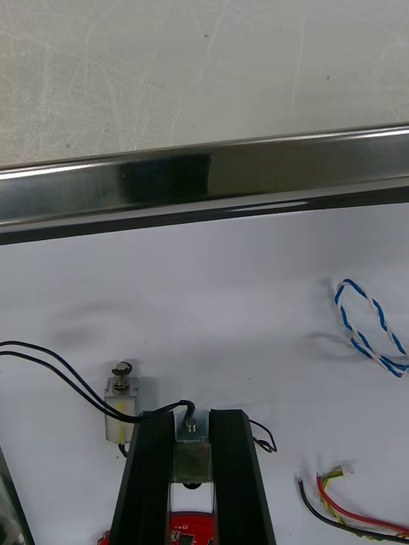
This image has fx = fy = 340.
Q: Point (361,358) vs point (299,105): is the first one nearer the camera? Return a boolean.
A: False
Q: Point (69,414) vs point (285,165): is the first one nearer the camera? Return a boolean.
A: False
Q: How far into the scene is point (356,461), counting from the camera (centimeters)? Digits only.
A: 14.6
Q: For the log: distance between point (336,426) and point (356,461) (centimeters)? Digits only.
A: 2.4
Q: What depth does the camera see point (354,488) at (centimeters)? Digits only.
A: 15.1
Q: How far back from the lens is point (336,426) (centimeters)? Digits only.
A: 13.8
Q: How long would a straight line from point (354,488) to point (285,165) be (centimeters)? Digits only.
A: 15.5
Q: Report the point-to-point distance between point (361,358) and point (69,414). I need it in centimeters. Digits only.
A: 11.2
